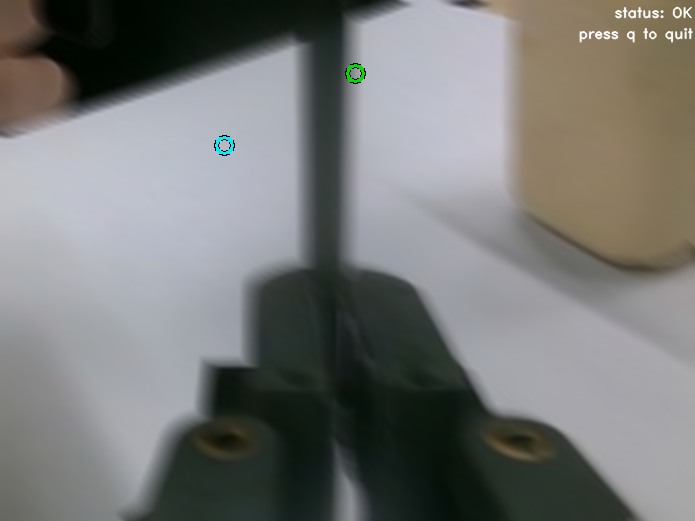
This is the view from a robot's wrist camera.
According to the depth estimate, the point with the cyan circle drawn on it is 17.5 inches from the camera.
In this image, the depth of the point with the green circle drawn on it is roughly 20.3 inches.
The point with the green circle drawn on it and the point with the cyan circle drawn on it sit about 4.9 inches from each other.
